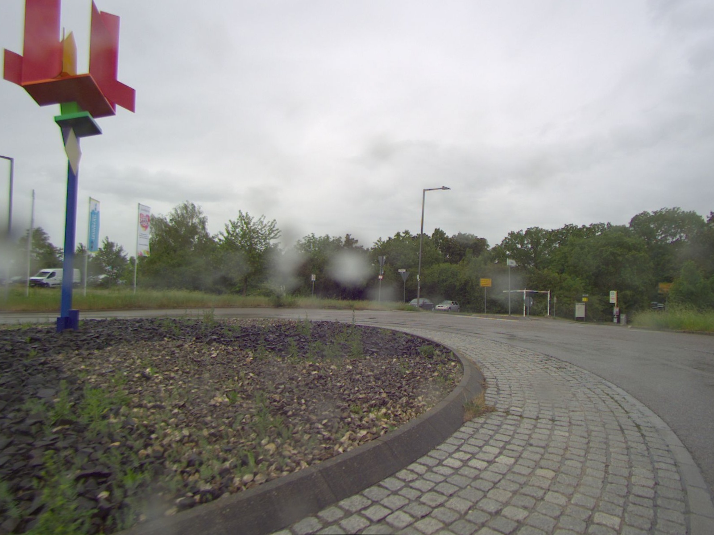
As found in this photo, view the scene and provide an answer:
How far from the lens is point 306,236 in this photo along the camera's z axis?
77708 mm

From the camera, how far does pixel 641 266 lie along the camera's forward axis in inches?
2909

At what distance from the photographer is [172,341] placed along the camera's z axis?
7458mm

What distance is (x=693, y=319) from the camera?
49.0 ft

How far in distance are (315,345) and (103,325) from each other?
4516 mm

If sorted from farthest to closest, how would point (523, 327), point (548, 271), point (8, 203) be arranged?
point (548, 271), point (8, 203), point (523, 327)

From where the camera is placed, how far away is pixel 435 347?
8.28 metres

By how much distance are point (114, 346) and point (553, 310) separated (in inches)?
2010

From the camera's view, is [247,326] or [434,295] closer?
[247,326]

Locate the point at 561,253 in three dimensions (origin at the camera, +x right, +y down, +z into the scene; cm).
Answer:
(3430, -216, 7405)

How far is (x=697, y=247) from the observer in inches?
1072

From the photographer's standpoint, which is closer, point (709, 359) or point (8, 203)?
point (709, 359)

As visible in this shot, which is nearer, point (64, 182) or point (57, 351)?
point (57, 351)

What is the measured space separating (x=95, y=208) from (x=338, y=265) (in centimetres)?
3008

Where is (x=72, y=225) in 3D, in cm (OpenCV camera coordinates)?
(-564, -80, 866)

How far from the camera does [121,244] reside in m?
62.3

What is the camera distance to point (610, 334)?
12214 millimetres

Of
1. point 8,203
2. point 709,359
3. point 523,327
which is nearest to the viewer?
point 709,359

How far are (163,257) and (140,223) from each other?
619 inches

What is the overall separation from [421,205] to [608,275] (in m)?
50.5

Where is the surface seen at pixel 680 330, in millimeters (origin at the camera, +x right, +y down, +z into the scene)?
(9948, 1864, 13574)

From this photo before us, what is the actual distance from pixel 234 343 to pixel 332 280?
53.1m

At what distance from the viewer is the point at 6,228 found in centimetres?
2455
